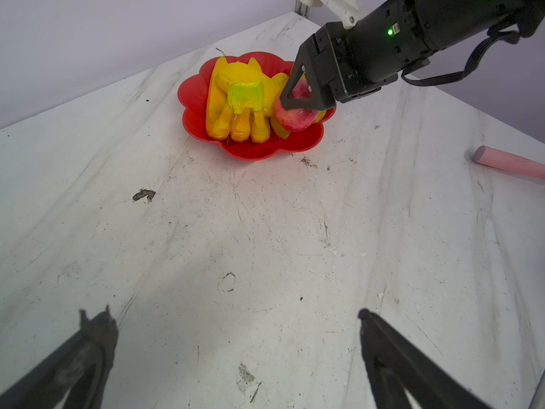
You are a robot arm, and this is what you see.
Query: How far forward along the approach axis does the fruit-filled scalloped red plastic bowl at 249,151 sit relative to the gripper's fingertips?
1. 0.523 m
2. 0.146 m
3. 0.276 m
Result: 3. 0.276 m
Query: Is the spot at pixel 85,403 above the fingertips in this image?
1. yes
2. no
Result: 2. no
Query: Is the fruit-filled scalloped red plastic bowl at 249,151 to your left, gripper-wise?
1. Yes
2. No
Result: 2. No
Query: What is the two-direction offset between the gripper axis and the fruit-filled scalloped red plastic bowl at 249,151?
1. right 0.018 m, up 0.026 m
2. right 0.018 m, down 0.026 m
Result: 2. right 0.018 m, down 0.026 m
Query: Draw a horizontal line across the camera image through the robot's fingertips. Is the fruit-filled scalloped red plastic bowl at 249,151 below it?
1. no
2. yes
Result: 1. no
